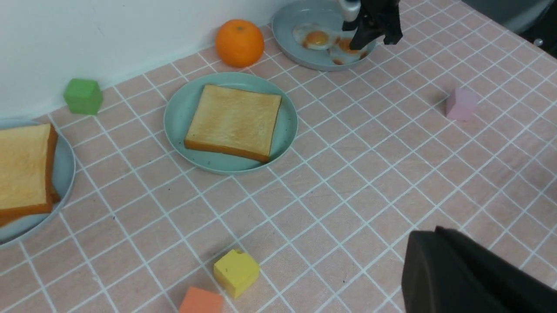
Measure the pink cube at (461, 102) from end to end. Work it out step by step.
True size ≈ 5.5 cm
Opposite edges: (458, 120), (464, 88)
Size in the image = sqrt((464 - 458)^2 + (120 - 88)^2) = 33 px
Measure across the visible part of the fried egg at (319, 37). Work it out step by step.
True size ≈ 8.5 cm
Opposite edges: (292, 32), (335, 40)
Size in the image = sqrt((335 - 292)^2 + (40 - 32)^2) = 44 px
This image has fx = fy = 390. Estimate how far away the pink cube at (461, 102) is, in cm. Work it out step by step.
Distance from the camera = focal length * true size / size in the image = 390 * 5.5 / 33 = 65.0 cm
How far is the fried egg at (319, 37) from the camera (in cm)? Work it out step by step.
Distance from the camera = focal length * true size / size in the image = 390 * 8.5 / 44 = 75.3 cm
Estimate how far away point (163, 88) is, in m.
0.634
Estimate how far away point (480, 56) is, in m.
0.786
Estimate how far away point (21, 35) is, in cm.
48.1
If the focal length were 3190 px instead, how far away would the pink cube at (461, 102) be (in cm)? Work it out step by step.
Distance from the camera = focal length * true size / size in the image = 3190 * 5.5 / 33 = 531.7 cm
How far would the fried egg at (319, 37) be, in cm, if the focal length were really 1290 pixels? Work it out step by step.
Distance from the camera = focal length * true size / size in the image = 1290 * 8.5 / 44 = 249.2 cm
